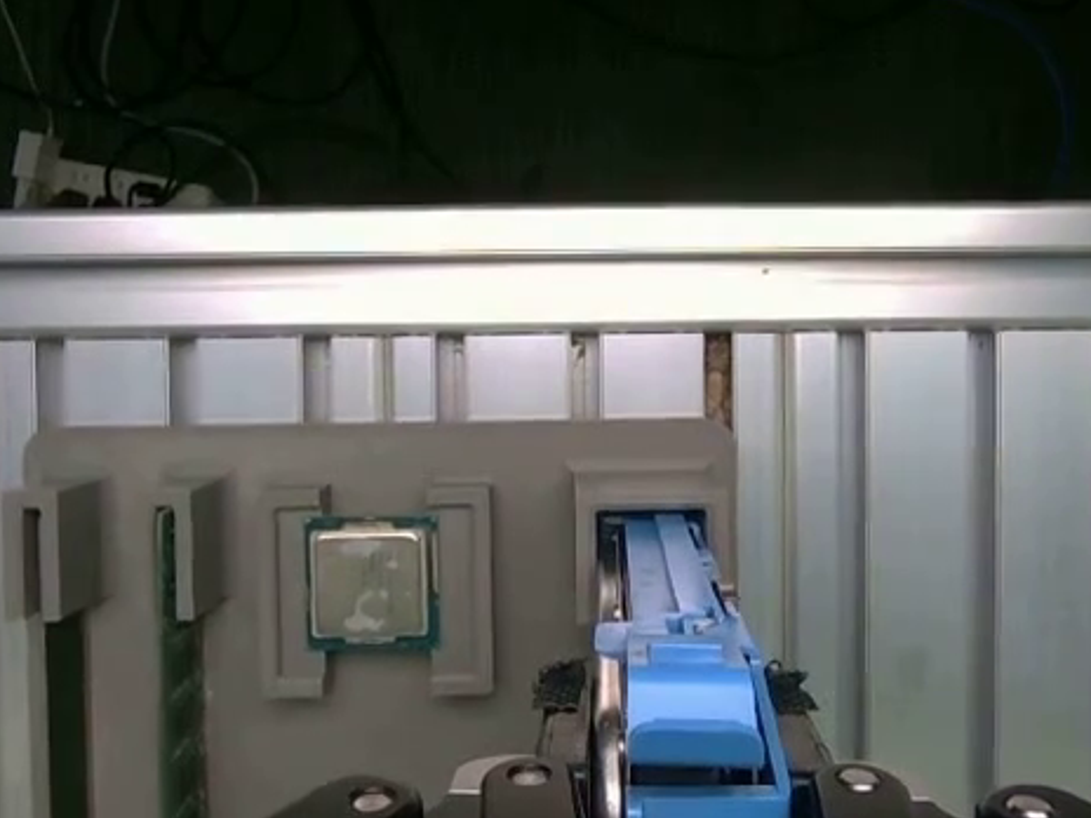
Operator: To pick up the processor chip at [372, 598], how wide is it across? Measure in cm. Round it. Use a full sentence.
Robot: From the image, the width of the processor chip at [372, 598] is estimated at 3 centimeters.
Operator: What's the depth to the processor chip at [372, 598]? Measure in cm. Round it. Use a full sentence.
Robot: The distance between the lens and the processor chip at [372, 598] is 26 centimeters.
